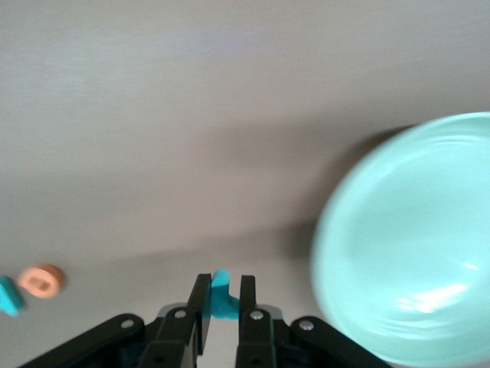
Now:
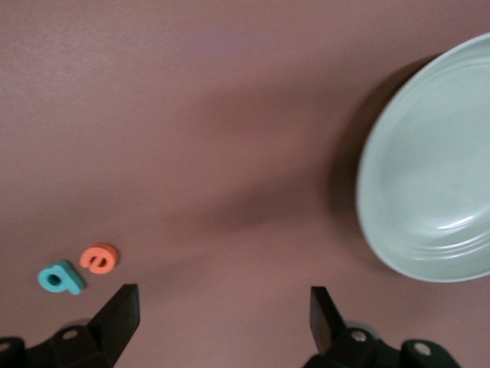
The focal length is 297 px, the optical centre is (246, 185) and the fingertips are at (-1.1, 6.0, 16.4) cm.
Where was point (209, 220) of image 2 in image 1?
[172, 264]
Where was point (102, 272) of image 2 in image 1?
[42, 296]
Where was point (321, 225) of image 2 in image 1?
[281, 282]
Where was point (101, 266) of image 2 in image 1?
[42, 290]
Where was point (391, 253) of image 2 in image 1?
[349, 321]
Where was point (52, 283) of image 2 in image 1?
out of view
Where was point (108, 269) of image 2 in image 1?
[49, 294]
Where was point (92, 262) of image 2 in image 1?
[33, 284]
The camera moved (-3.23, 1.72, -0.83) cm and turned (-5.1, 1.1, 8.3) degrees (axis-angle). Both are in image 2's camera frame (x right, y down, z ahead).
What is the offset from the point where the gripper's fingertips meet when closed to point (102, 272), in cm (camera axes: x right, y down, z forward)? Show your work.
Same point in image 1: (42, 296)
Lens distortion: small
Corrected for the turn = (42, 296) rotated by (5.1, -1.1, -8.3) degrees = (56, 296)
Parallax in x = 56 - 102 = -46 px
Pixels from centre = 56 - 246 = -190 px
Depth = (focal length × move right - pixels from centre × move ahead) / parallax = (297 × (-3.23) - (-190) × (-0.83)) / (-46) = (-959.31 - 157.7) / (-46) = -1117.01 / (-46) = 24.3 cm
Right of the camera = (x - centre x) × depth / focal length = (102 - 246) × 24.3 / 297 = -11.8 cm
Down from the camera = (y - centre y) × depth / focal length = (272 - 185) × 24.3 / 297 = 7.1 cm
Offset = (right, down, depth) - fingertips = (-11.8, 7.1, 24.3) - (-1.1, 6.0, 16.4) = (-10.7, 1.1, 7.9) cm
Would closing now pinch that exact spot? no
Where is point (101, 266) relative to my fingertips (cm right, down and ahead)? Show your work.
Same point in image 1: (42, 290)
Lens distortion: small
Corrected for the turn = (42, 290) rotated by (5.1, -1.1, -8.3) degrees = (55, 290)
Parallax in x = 55 - 101 = -46 px
Pixels from centre = 55 - 246 = -191 px
Depth = (focal length × move right - pixels from centre × move ahead) / parallax = (297 × (-3.23) - (-191) × (-0.83)) / (-46) = (-959.31 - 158.53) / (-46) = -1117.84 / (-46) = 24.3 cm
Right of the camera ≈ -12.0 cm
Down from the camera ≈ 6.7 cm
Offset = (right, down, depth) - fingertips = (-12.0, 6.7, 24.3) - (-1.1, 6.0, 16.4) = (-10.9, 0.7, 7.9) cm
Would closing now pinch that exact spot? no
